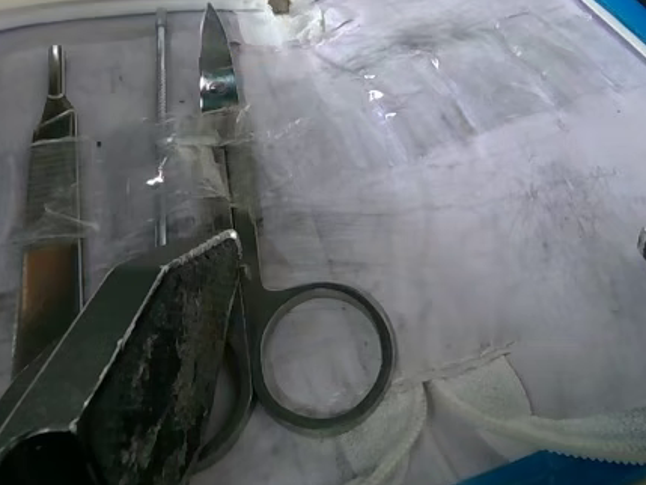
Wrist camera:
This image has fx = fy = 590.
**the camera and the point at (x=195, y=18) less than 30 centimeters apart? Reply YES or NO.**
YES

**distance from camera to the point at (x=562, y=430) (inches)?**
Approximately 3.3 inches.

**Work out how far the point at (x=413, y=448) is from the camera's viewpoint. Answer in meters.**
About 0.089 meters from the camera.

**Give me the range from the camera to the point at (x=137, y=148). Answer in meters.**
Roughly 0.135 meters from the viewpoint.

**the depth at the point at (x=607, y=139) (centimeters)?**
I'd say 12.1 centimeters.

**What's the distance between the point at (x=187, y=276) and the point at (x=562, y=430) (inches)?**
Around 2.3 inches, point to point.

